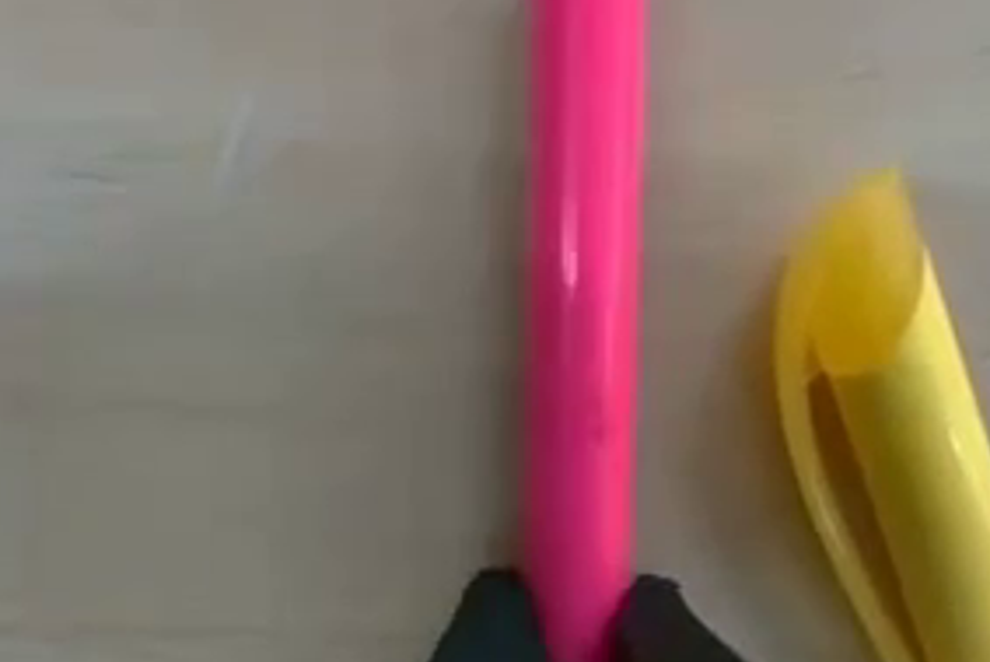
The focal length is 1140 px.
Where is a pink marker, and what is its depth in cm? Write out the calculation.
Position in the image: (585, 299)
Opposite edges: (519, 490), (631, 492)
Apparent size = sqrt((631 - 519)^2 + (492 - 490)^2) = 112 px
Real size ≈ 1.0 cm
Distance = focal length * real size / apparent size = 1140 * 1.0 / 112 = 10.2 cm
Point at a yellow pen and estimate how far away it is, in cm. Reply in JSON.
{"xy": [935, 509], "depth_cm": 9.9}
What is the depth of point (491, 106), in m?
0.096
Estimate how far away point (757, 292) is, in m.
0.102
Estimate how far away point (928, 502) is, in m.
0.099
